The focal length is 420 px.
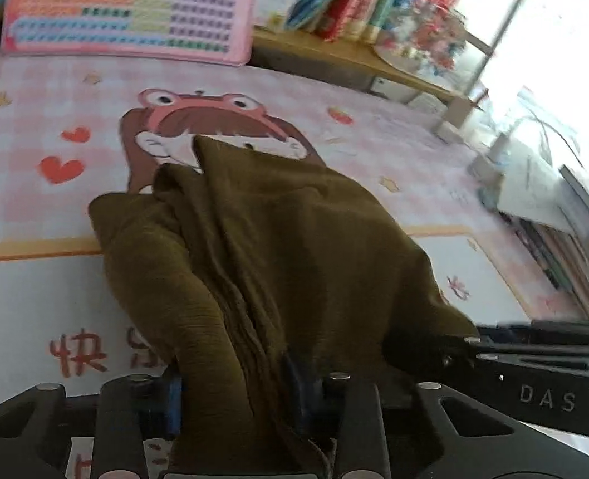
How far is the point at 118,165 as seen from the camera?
0.29 metres

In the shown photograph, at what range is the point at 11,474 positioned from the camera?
49 mm

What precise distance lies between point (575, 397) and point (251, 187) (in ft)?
0.48

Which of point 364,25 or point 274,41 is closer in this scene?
point 274,41

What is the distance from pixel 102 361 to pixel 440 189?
434mm

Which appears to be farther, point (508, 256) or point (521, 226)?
point (521, 226)

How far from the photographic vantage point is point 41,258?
208mm

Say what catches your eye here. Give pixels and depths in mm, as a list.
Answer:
- pink toy keyboard board (130,8): 407 mm
- folded brown corduroy garment (258,242): 158 mm

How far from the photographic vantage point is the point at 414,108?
2.322 feet

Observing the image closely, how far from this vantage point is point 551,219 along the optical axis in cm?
47.9

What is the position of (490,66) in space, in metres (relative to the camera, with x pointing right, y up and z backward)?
(0.385, 0.331, -0.690)

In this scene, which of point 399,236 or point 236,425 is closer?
point 236,425

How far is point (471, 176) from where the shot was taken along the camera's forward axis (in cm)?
58.0

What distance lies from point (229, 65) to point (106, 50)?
0.17m

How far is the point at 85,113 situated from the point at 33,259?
0.564ft

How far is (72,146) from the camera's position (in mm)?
284

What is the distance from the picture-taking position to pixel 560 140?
3.873 ft

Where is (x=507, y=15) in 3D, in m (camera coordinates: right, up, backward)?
(0.411, 0.418, -0.627)
